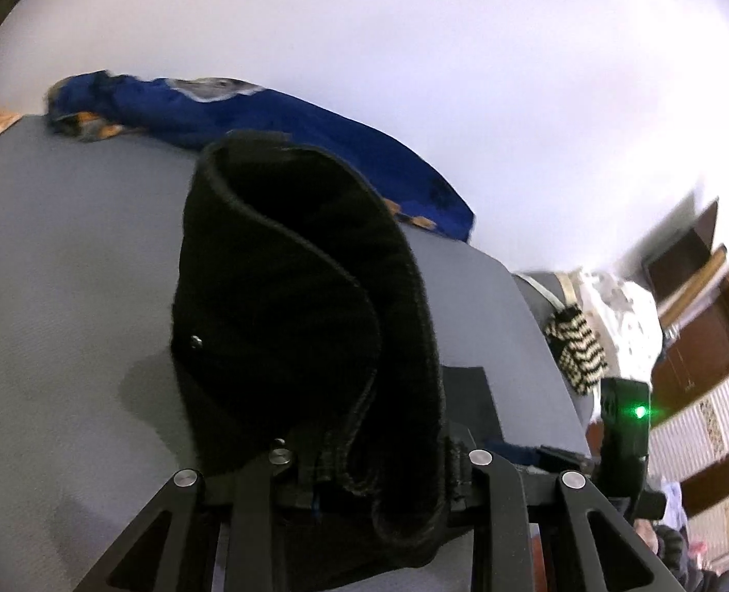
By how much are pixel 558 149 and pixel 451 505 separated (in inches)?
31.09

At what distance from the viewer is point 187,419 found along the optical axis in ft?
0.650

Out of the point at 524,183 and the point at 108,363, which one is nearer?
the point at 108,363

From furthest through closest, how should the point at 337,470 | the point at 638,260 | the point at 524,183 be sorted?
1. the point at 638,260
2. the point at 524,183
3. the point at 337,470

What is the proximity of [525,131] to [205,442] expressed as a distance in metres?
0.739

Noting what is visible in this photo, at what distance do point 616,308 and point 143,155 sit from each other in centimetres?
153.3

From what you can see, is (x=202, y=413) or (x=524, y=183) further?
(x=524, y=183)

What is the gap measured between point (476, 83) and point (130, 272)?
0.597m

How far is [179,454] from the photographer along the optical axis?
0.179 m

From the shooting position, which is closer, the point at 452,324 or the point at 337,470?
the point at 337,470

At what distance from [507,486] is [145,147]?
499mm

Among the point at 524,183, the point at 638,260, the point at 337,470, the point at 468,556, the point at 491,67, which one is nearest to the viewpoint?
the point at 337,470

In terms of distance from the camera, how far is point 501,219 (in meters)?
0.763

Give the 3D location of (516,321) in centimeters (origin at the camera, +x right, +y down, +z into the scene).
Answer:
(32.9, 5.3, 63.8)

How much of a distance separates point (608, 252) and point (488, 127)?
854 mm

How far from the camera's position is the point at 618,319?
97.8 centimetres

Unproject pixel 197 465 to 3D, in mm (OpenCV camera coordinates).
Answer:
(-121, 118, 181)

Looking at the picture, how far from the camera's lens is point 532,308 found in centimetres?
88.8

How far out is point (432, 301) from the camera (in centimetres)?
48.2

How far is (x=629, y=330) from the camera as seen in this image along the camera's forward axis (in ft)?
3.149

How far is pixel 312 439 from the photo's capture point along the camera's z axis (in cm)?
8.7

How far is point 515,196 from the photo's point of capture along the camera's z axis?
69.9 centimetres

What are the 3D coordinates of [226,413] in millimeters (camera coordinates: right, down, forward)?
(-106, 88, 216)
